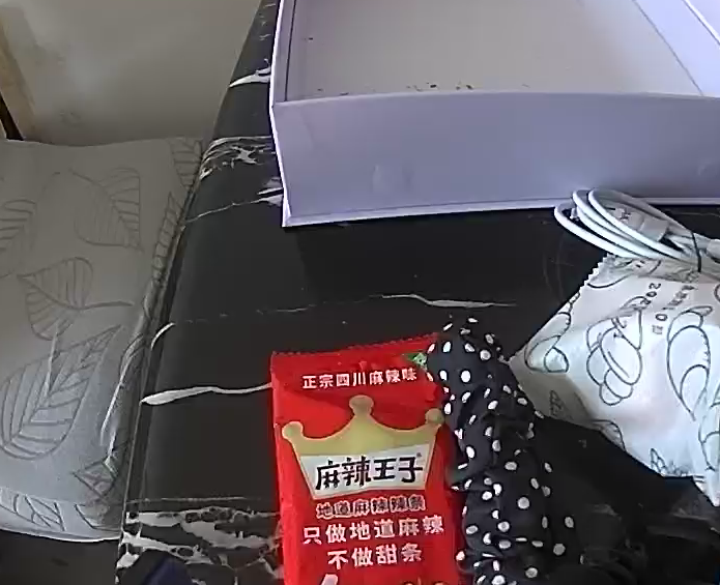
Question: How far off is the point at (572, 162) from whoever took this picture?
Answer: 0.240m

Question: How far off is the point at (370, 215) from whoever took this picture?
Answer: 0.259m

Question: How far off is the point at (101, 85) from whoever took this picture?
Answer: 0.801m

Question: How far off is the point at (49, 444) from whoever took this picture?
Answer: 0.525m

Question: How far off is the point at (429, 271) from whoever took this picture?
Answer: 0.242m

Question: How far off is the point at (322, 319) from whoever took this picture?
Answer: 0.232m

